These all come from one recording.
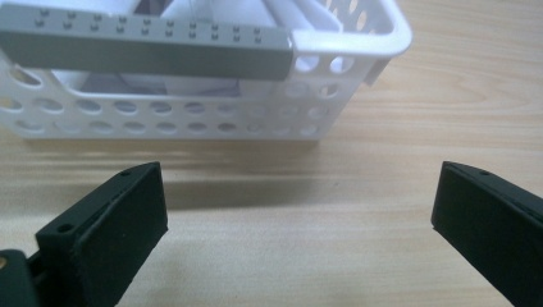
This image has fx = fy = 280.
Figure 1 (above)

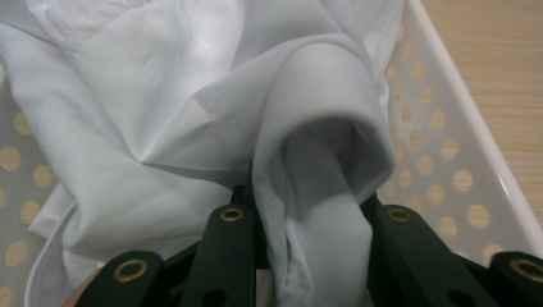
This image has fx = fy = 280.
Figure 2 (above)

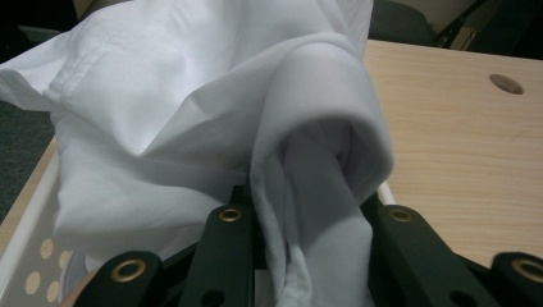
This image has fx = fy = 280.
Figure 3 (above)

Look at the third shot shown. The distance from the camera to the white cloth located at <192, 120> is ninety millimetres.
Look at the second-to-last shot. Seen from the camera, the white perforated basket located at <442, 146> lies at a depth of one hundred eighteen millimetres.
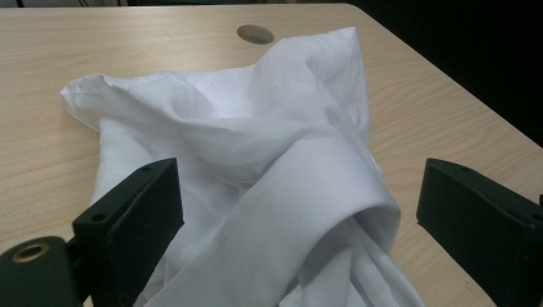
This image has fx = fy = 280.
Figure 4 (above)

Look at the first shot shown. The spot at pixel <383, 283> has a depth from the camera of one hundred twenty-six millimetres.
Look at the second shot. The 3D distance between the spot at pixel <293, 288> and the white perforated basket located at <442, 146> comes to ninety millimetres.
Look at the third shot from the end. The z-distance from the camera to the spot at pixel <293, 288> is seventy-one millimetres.
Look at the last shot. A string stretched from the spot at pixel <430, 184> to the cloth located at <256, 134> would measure sixty-six millimetres.
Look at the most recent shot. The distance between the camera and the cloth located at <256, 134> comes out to one hundred sixteen millimetres.
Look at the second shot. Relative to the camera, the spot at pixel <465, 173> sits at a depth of one hundred seven millimetres.
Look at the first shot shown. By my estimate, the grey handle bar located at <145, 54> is seventy-nine millimetres from the camera.
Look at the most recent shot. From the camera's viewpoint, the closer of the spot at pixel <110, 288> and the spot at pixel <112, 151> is the spot at pixel <110, 288>.
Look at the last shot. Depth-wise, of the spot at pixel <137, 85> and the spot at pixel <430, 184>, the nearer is the spot at pixel <430, 184>.
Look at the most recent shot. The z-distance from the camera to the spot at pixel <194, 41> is three hundred thirty millimetres.
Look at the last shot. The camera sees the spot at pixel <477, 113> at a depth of three hundred fifty-eight millimetres.
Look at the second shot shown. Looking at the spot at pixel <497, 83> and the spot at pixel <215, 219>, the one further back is the spot at pixel <497, 83>.
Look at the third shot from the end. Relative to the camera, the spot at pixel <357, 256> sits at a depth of sixty-seven millimetres.
